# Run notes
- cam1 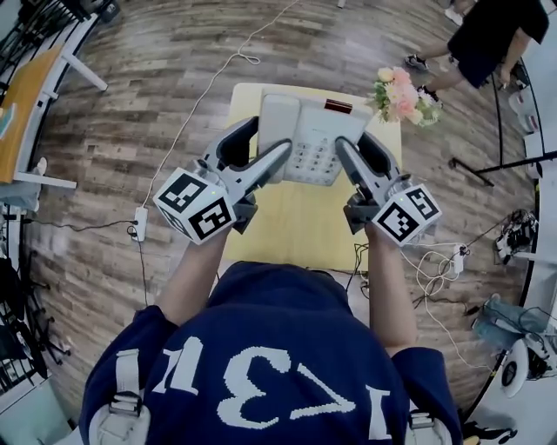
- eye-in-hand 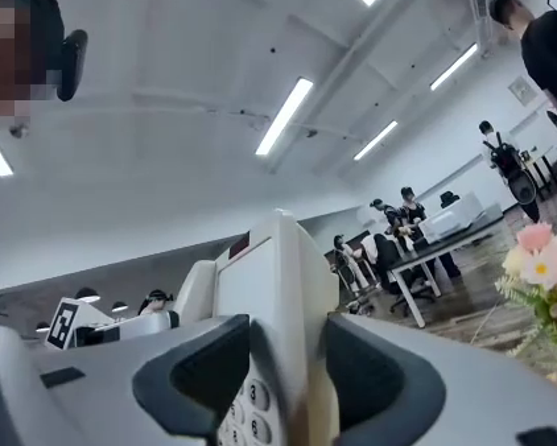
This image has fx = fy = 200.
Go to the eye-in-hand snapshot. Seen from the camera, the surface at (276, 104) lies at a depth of 3.16 m.
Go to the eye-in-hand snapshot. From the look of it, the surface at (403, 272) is 2.21 m from the camera.
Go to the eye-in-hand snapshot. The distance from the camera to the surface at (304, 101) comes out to 3.23 m.
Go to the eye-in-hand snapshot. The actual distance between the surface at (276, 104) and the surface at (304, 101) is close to 0.52 m.
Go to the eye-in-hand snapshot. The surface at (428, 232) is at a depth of 1.77 m.
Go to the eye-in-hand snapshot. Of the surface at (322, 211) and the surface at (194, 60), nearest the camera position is the surface at (194, 60).
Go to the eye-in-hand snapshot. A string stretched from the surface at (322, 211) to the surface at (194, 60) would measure 4.16 m.
